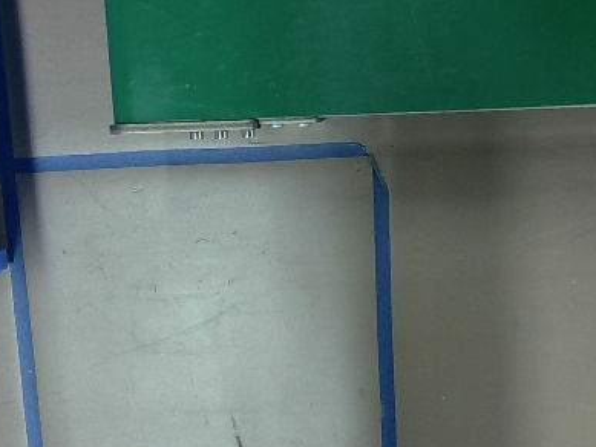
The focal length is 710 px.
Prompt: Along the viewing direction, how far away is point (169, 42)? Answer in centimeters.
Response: 38.0 centimeters.

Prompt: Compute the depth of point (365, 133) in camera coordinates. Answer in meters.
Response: 0.454 meters.

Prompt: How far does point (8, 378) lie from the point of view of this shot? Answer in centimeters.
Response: 48.4 centimeters.

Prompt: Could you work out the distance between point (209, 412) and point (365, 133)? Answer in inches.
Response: 8.4 inches.

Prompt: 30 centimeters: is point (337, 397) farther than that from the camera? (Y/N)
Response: Y.

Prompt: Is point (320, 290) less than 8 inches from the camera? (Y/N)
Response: N.

